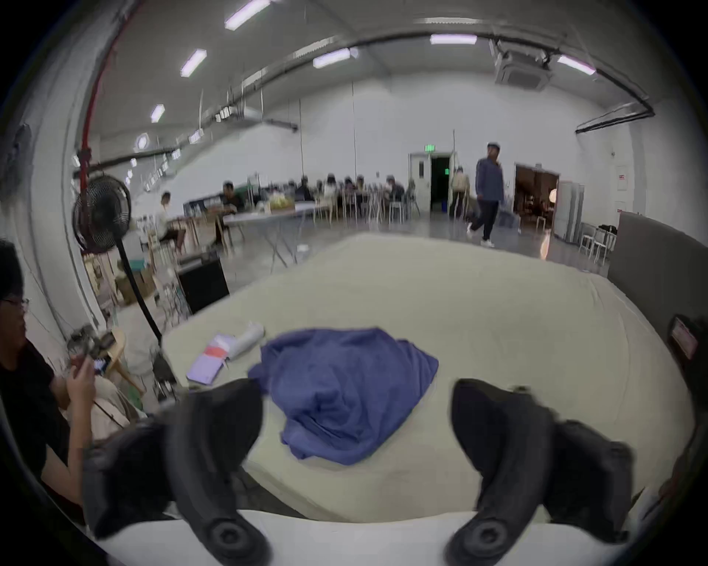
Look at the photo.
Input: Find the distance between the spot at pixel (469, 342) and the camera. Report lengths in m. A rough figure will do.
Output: 0.47 m
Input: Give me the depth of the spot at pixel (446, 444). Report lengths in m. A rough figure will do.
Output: 0.26 m
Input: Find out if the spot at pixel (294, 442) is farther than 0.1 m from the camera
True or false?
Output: true
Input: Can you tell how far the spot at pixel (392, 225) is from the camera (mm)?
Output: 4506 mm
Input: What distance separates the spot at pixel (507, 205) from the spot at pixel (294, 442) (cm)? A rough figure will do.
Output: 723 cm
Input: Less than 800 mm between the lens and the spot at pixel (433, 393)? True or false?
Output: true
